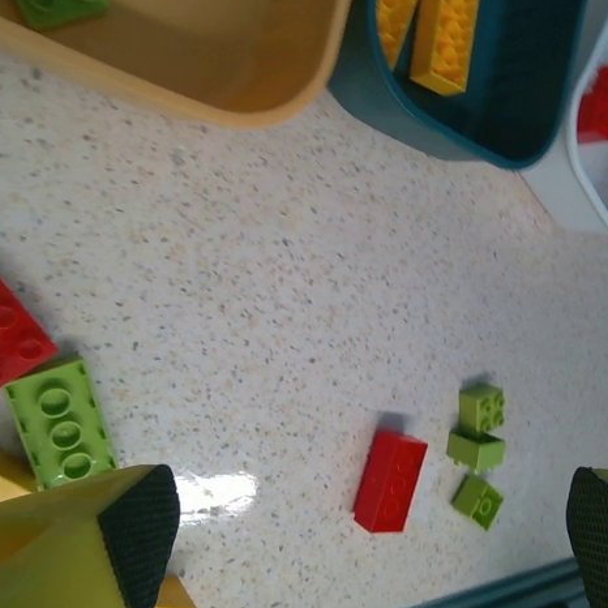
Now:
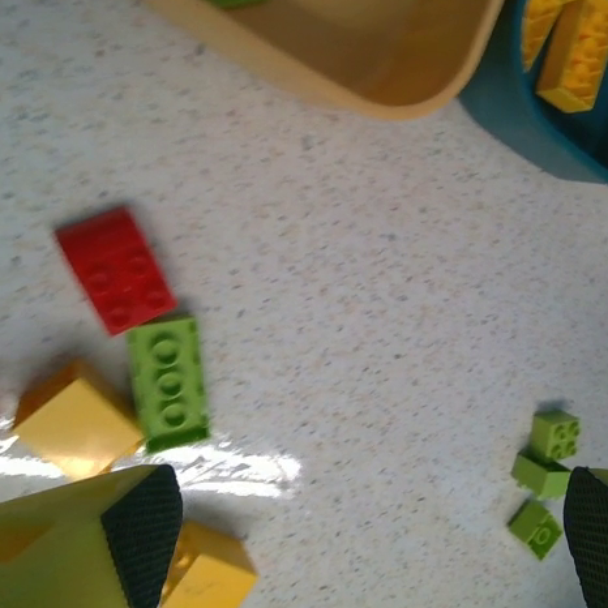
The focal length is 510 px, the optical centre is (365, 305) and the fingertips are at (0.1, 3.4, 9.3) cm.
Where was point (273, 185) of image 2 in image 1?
[148, 207]
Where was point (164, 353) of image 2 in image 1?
[53, 403]
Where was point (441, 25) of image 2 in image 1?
[295, 21]
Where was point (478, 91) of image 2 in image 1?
[346, 84]
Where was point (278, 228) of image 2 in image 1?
[161, 251]
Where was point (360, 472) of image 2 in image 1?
[294, 482]
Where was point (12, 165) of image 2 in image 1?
out of view
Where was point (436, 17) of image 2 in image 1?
[289, 13]
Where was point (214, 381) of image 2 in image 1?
[117, 421]
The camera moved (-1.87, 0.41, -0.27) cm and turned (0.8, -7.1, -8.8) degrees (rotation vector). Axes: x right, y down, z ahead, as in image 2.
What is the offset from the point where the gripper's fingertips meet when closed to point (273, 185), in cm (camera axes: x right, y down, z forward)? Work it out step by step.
In image 1: (148, 207)
Lens distortion: small
With the camera's turn undone = (148, 207) rotated by (-0.8, 7.1, 8.8) degrees = (235, 192)
Disparity in x = 235 - 273 = -38 px
Pixels from centre = 235 - 365 = -130 px
Depth = (focal length × move right - pixels from centre × move ahead) / disparity = (510 × (-1.87) - (-130) × (-0.27)) / (-38) = (-953.7 - 35.1) / (-38) = -988.8 / (-38) = 26.0 cm
Right of the camera = (x - centre x) × depth / focal length = (273 - 365) × 26.0 / 510 = -4.7 cm
Down from the camera = (y - centre y) × depth / focal length = (185 - 305) × 26.0 / 510 = -6.1 cm
Offset = (right, down, depth) - fingertips = (-4.7, -6.1, 26.0) - (0.1, 3.4, 9.3) = (-4.8, -9.5, 16.7) cm
Between the fingers? no
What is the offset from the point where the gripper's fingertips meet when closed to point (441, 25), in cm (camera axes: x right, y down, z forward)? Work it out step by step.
In image 1: (295, 21)
Lens distortion: small
With the camera's turn undone = (295, 21) rotated by (-0.8, 7.1, 8.8) degrees = (402, 29)
Disparity in x = 402 - 441 = -39 px
Pixels from centre = 402 - 365 = 37 px
Depth = (focal length × move right - pixels from centre × move ahead) / disparity = (510 × (-1.87) - 37 × (-0.27)) / (-39) = (-953.7 - (-9.99)) / (-39) = -943.71 / (-39) = 24.2 cm
Right of the camera ≈ 3.7 cm
Down from the camera ≈ -13.5 cm
Offset = (right, down, depth) - fingertips = (3.7, -13.5, 24.2) - (0.1, 3.4, 9.3) = (3.6, -16.9, 14.9) cm
Between the fingers? no
